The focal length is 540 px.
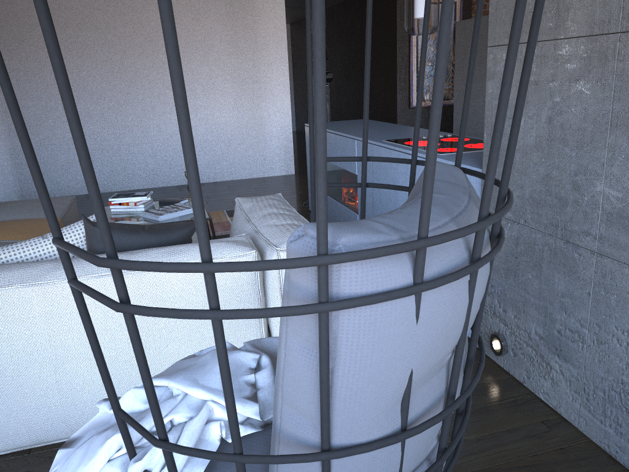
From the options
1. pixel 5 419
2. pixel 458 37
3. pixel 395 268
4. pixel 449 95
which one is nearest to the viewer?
pixel 395 268

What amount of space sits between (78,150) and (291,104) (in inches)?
504

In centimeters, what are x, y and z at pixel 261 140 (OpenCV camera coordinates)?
(-69, -130, 713)

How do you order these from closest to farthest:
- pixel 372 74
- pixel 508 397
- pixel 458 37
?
pixel 508 397, pixel 458 37, pixel 372 74

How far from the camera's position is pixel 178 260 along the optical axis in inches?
78.8

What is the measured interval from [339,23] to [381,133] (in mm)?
6084

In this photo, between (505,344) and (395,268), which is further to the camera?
(505,344)

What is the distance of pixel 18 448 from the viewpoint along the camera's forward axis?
1.99m

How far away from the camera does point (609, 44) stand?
161 cm

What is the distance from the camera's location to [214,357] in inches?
39.3

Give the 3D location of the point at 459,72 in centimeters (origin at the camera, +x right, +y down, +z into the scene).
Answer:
(177, -204, 666)

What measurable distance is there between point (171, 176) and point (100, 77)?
141cm

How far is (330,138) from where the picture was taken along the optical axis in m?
4.37

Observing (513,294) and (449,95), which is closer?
(513,294)

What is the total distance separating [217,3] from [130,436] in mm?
6599

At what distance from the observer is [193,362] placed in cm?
102

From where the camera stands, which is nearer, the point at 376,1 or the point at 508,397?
the point at 508,397

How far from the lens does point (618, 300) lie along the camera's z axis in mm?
1702

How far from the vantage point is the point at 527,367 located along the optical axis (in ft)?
7.21

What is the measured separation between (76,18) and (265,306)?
18.0ft

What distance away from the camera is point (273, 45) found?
686cm

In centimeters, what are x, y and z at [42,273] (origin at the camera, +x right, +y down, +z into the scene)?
(-95, 12, 191)

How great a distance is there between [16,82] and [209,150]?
2.28 meters
